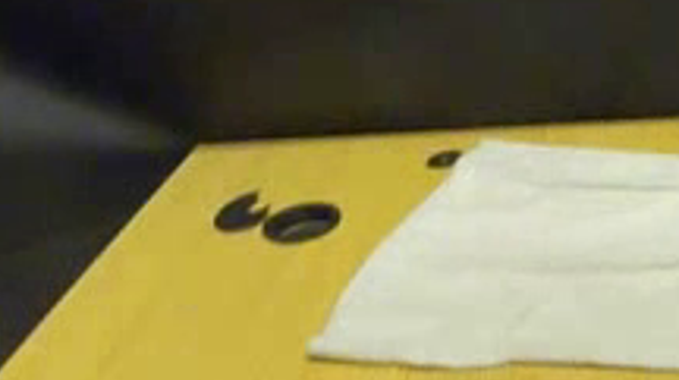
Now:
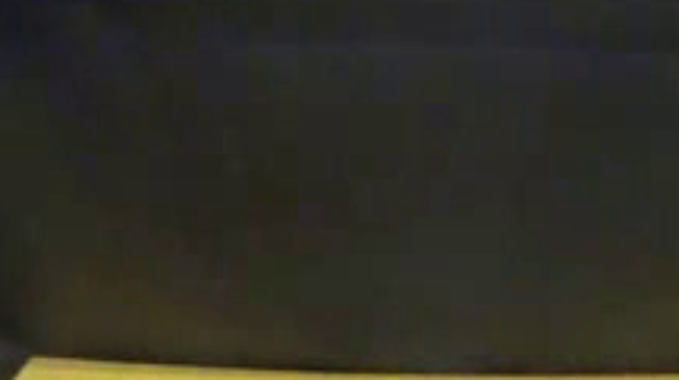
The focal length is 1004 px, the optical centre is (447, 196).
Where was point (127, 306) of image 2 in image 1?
[275, 86]
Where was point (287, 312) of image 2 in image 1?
[410, 76]
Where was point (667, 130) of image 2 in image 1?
out of view
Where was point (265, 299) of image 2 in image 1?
[389, 60]
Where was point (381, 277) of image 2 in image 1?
[480, 31]
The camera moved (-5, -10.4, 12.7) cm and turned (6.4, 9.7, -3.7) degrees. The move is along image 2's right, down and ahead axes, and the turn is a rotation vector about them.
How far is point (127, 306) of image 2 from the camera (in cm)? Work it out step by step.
Same point in image 1: (275, 86)
Lens distortion: too large to triangulate
Depth by eye ≈ 57.7 cm
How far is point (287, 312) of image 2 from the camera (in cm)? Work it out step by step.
Same point in image 1: (410, 76)
Lens distortion: too large to triangulate
Depth by eye ≈ 57.4 cm
